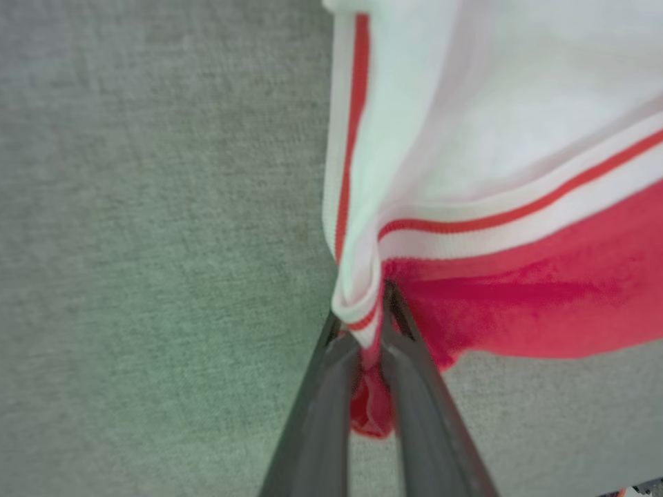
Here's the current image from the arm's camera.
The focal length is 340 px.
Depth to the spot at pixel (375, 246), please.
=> 3.2 inches from the camera.
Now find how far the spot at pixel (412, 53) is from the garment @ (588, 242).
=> It comes to 2.8 inches.
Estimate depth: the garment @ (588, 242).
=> It's 3.4 inches away.
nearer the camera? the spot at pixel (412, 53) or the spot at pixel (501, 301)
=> I'd say the spot at pixel (412, 53).
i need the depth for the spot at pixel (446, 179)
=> Depth: 3.2 inches.
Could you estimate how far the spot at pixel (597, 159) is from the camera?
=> It's roughly 3.2 inches from the lens.
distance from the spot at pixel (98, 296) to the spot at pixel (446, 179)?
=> 3.6 inches
